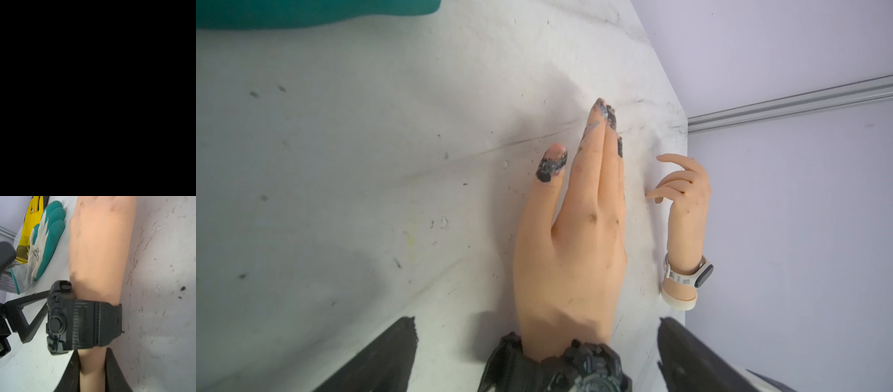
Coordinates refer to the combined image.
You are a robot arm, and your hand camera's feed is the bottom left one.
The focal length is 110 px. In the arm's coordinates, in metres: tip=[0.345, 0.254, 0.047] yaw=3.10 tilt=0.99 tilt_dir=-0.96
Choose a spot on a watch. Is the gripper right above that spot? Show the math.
Watch: pixel (80, 321)
Spot straight below the gripper: (112, 348)
Error right in the image ≈ 0.020 m, ignoring height (the point only appears left of the landing spot because of the viewpoint)
Error up in the image ≈ 0.025 m
Image right, in the arm's axes = (cos(yaw), sin(yaw)) = (cos(3.10), sin(3.10)) = (-0.999, 0.042)
Image up, in the arm's axes = (-sin(yaw), cos(yaw)) = (-0.042, -0.999)
Move = error right * image right + error up * image up = 0.020 * (-0.999, 0.042) + 0.025 * (-0.042, -0.999) = (-0.021, -0.024) m
Goal = tip + move = (0.345, 0.254) + (-0.021, -0.024) = (0.324, 0.230) m
Length of the move = sqrt((-0.021)^2 + (-0.024)^2) = 0.032 m
Lined up (within 0.02 m)? 0.032 >= 0.02, so no
